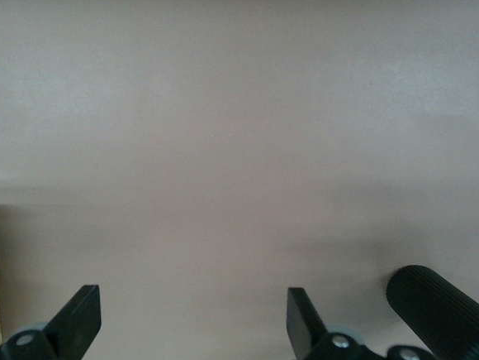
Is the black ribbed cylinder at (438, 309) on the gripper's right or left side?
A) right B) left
A)
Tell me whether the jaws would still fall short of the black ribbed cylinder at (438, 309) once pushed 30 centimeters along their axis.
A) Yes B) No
B)
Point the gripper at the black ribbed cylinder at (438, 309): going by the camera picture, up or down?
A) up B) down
B)
